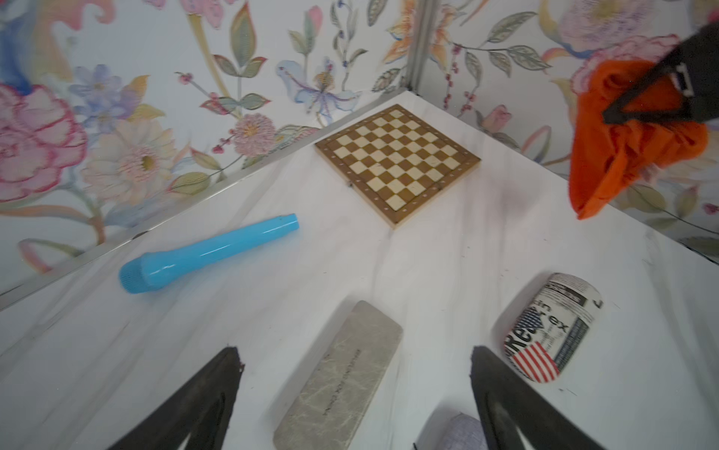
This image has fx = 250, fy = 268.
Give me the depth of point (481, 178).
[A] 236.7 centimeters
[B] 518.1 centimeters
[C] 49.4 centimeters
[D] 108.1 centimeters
[C] 49.4 centimeters
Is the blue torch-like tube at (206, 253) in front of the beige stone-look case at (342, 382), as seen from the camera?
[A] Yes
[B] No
[B] No
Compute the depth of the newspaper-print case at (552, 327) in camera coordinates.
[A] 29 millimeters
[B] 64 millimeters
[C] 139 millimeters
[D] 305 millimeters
[D] 305 millimeters
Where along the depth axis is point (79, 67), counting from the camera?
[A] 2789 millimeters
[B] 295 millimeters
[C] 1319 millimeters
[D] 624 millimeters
[B] 295 millimeters
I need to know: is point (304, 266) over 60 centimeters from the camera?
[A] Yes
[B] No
[B] No
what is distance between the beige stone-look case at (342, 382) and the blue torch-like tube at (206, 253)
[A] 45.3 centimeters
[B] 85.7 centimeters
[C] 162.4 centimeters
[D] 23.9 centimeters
[D] 23.9 centimeters
